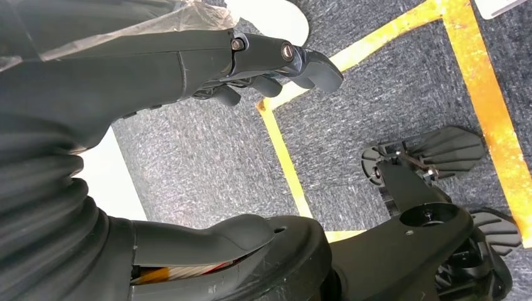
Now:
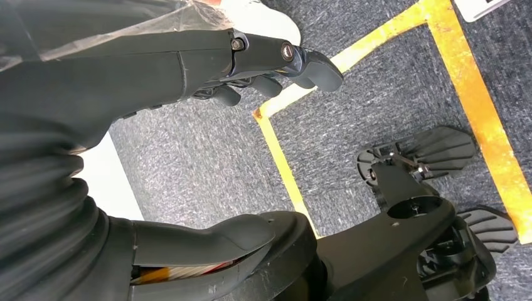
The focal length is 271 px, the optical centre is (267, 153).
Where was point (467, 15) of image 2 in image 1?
[484, 12]
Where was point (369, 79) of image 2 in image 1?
[378, 75]
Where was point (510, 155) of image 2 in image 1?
[520, 159]
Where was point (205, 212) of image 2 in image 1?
[204, 202]
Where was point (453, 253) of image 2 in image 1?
[470, 265]
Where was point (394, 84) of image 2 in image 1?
[403, 81]
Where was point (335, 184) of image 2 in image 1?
[338, 180]
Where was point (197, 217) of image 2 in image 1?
[196, 207]
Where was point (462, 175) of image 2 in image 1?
[468, 176]
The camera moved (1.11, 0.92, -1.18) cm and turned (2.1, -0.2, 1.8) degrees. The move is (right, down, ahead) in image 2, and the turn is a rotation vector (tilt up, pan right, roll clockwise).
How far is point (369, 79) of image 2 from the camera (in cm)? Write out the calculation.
Match in image 1: (378, 75)
Lens distortion: small
With the camera's turn undone = (378, 75) rotated by (-2.1, 0.2, -1.8) degrees = (376, 82)
Parallax in x = 376 - 369 = 7 px, too small to triangulate
Estimated depth ~ 62.5 cm
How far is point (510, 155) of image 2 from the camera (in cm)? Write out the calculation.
Match in image 1: (520, 159)
Lens distortion: small
With the camera's turn undone = (520, 159) rotated by (-2.1, 0.2, -1.8) degrees = (522, 161)
Parallax in x = 522 - 510 = 12 px
Pixels from centre = 522 - 267 = 255 px
Depth = (focal length * move right - pixels from centre * move ahead) / parallax = (271 * 1.11 - 255 * (-1.18)) / 12 = (300.81 - (-300.9)) / 12 = 601.71 / 12 = 50.1 cm
